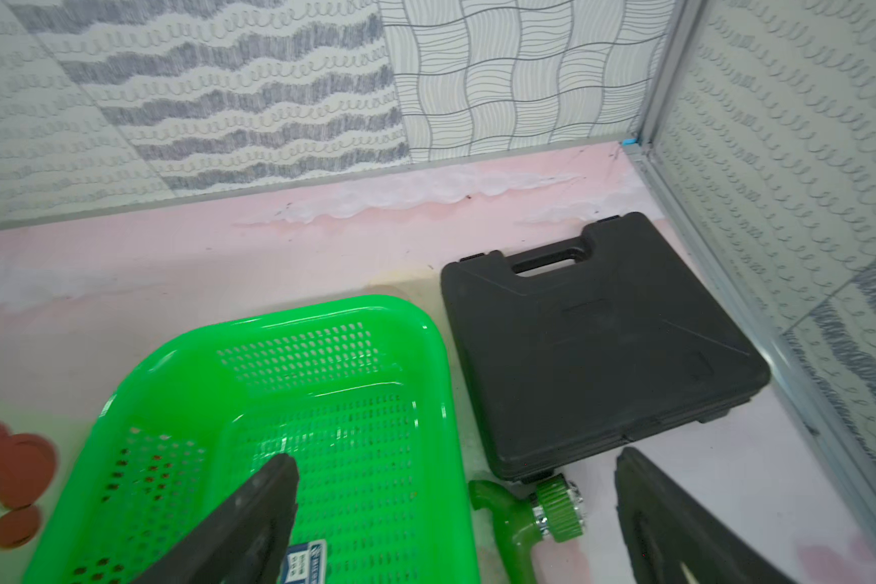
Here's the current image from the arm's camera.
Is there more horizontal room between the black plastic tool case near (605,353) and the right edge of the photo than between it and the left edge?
no
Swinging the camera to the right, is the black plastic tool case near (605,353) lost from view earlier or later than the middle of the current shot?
later
